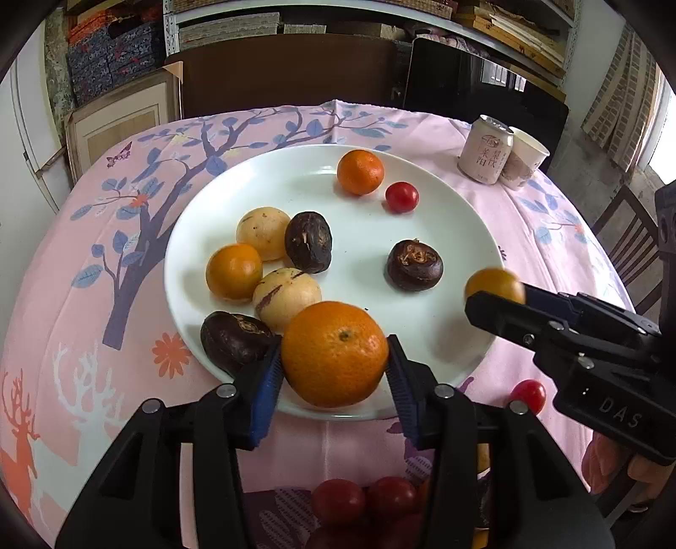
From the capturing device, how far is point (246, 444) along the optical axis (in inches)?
2.44

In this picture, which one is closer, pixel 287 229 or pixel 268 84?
pixel 287 229

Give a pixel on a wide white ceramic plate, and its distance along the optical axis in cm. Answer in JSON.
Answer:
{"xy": [456, 220], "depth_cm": 21.7}

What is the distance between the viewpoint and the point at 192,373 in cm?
14.1

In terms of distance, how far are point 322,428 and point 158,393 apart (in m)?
0.109

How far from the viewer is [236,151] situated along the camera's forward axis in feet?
0.972

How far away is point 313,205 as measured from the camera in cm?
23.3

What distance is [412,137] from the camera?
360 millimetres

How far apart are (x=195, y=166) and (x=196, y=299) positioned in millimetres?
211

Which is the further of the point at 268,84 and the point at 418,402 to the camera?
the point at 268,84

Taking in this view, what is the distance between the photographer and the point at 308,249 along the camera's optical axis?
0.160 m

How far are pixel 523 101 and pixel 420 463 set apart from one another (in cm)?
188.4

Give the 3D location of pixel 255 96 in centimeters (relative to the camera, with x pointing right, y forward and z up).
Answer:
(-29.9, 77.3, 68.7)

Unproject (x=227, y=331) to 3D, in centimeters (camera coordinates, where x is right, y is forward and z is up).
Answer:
(-5.1, 11.6, -2.6)

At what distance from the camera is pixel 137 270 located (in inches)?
7.08

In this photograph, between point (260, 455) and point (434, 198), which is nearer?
point (260, 455)

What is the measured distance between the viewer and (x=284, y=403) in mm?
109

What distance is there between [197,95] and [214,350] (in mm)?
1050
